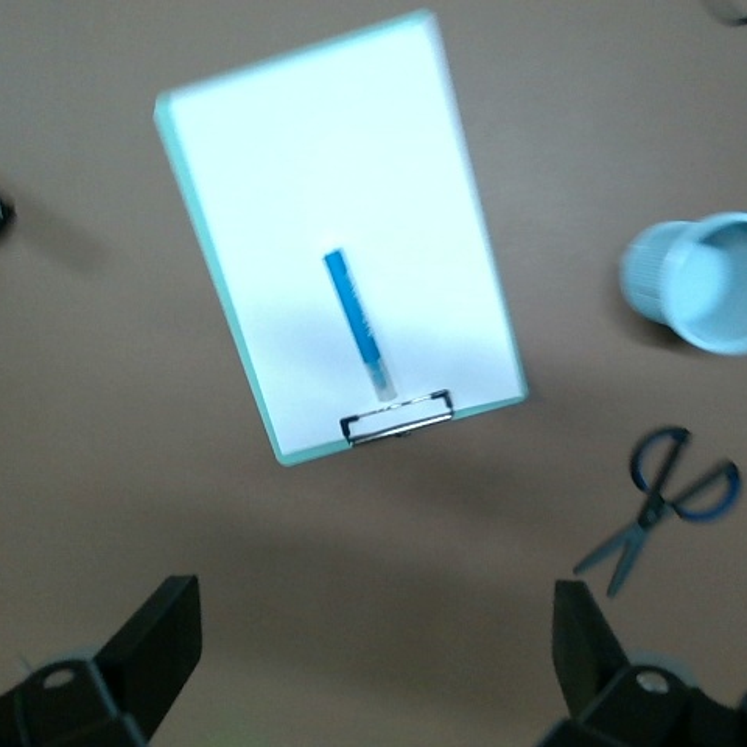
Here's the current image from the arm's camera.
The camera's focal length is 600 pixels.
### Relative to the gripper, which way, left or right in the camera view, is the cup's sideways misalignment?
Right.

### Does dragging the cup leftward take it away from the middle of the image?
No.

